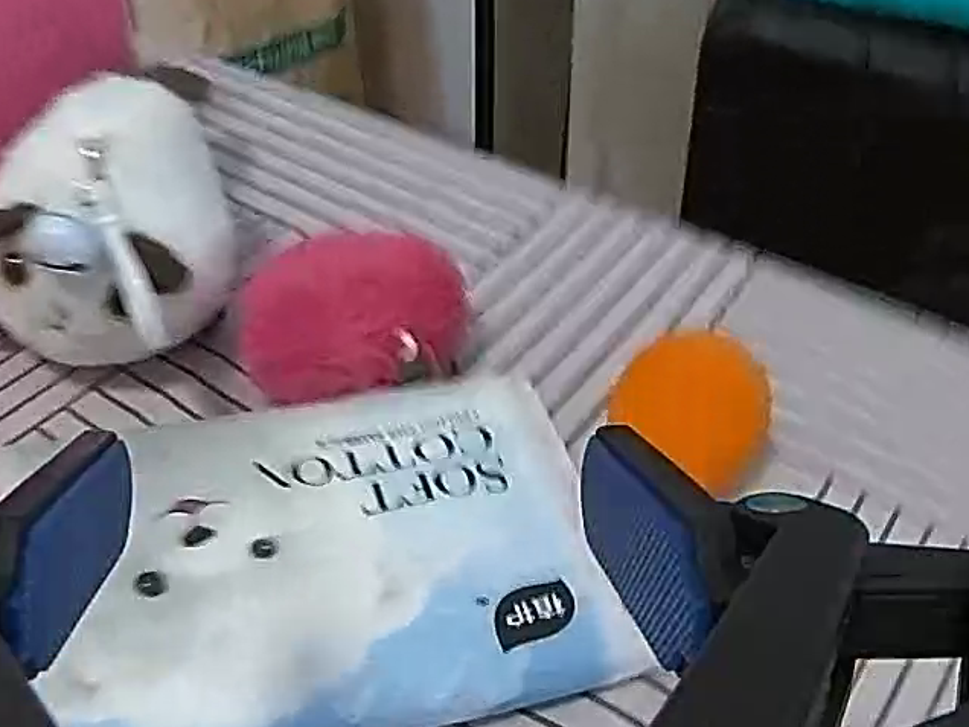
(1) Measuring in pixels up from the bottom edge of the photo, is the white plush animal at a greater height than the orange ball?
A. yes
B. no
Solution: A.
(2) Cutting away the image from the bottom up, is the soft cotton tissue pack gone before the orange ball?
A. yes
B. no
Solution: A.
(3) Suppose the soft cotton tissue pack and the white plush animal swapped spots. In the image, which side of the white plush animal would the soft cotton tissue pack then be on: right or left?
A. left
B. right
Solution: A.
(4) Which direction, left or right as seen in the image, should the white plush animal be nudged to get it farther from the orange ball?
A. left
B. right
Solution: A.
(5) Which of the orange ball or the soft cotton tissue pack would a right-to-left scan of the image pass over first?
A. the soft cotton tissue pack
B. the orange ball
Solution: B.
